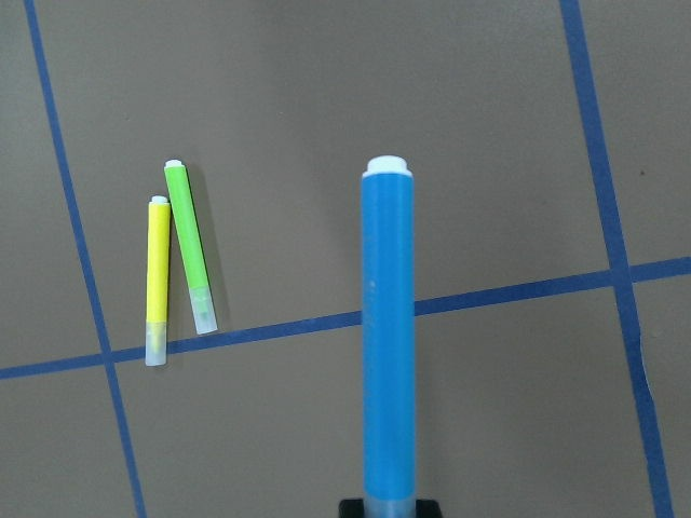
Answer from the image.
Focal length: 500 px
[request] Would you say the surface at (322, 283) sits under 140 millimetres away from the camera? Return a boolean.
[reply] false
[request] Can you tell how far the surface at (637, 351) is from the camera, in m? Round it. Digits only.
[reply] 0.30
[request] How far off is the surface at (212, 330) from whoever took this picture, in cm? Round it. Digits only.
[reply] 38
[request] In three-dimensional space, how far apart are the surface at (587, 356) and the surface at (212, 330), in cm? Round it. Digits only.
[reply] 26
